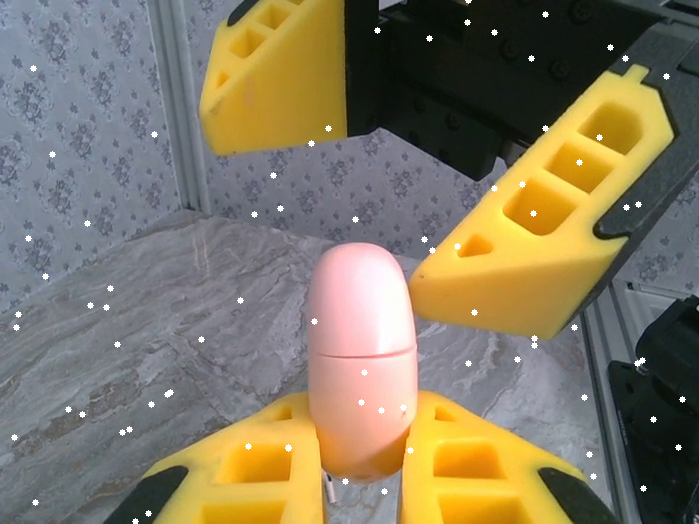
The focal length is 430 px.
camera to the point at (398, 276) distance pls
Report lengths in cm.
7.6cm.
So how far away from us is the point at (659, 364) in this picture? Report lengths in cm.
33.9cm.
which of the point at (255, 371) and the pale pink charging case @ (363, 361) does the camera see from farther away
The point at (255, 371).
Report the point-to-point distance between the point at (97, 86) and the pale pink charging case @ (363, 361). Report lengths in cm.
71.8cm.
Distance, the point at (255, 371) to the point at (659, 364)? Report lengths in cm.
38.0cm.
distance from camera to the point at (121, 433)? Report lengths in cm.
39.9cm.
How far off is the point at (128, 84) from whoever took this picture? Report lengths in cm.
67.4cm.
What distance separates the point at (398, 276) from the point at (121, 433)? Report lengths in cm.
42.3cm.
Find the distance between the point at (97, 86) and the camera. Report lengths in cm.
62.1cm.
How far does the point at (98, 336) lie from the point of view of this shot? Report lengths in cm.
50.5cm.
